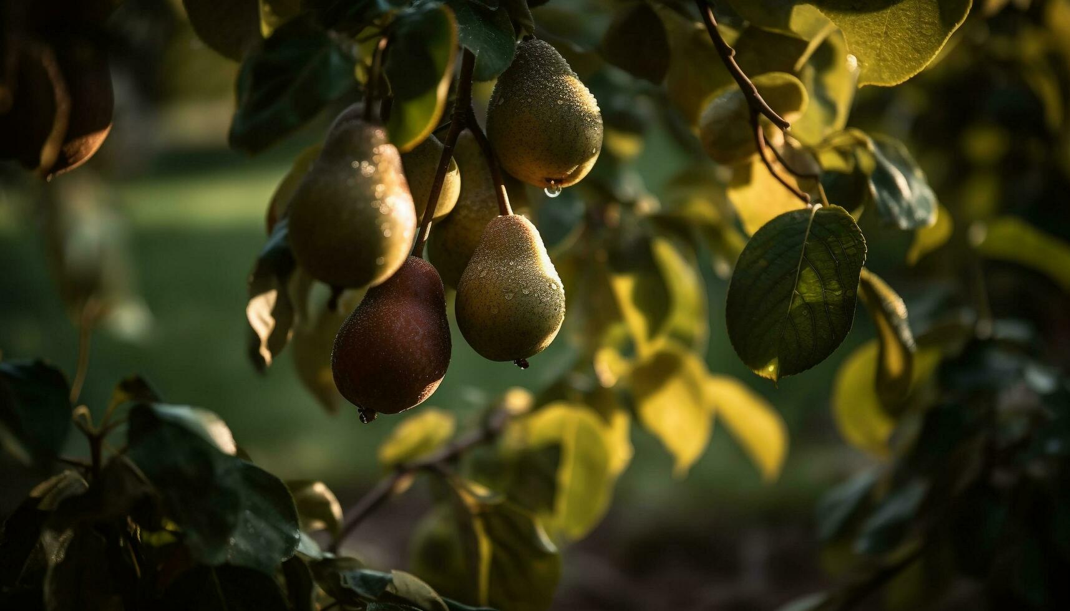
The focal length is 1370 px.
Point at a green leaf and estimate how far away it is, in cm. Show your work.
Position in the image: (796, 291)
Edges: (755, 373), (835, 206)
Size in pixels = √((835 − 755)² + (373 − 206)²) = 185 px
Actual size ≈ 9.7 cm
Depth = focal length × actual size ÷ size in pixels = 1370 × 9.7 ÷ 185 = 71.8 cm
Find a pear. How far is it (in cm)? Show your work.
Position in the image: (352, 207)
Edges: (345, 287), (360, 120)
Size in pixels = √((360 − 345)² + (287 − 120)²) = 168 px
Actual size ≈ 7.5 cm
Depth = focal length × actual size ÷ size in pixels = 1370 × 7.5 ÷ 168 = 61.2 cm
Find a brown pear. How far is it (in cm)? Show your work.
Position in the image: (395, 343)
Edges: (363, 418), (429, 264)
Size in pixels = √((429 − 363)² + (418 − 264)²) = 168 px
Actual size ≈ 8.1 cm
Depth = focal length × actual size ÷ size in pixels = 1370 × 8.1 ÷ 168 = 66.1 cm
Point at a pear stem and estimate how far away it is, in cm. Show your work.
Position in the image: (447, 148)
Edges: (418, 255), (474, 53)
Size in pixels = √((474 − 418)² + (255 − 53)²) = 210 px
Actual size ≈ 10.4 cm
Depth = focal length × actual size ÷ size in pixels = 1370 × 10.4 ÷ 210 = 67.8 cm
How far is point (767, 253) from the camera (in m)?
0.725
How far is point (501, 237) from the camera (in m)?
0.679
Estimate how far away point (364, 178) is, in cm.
60.7
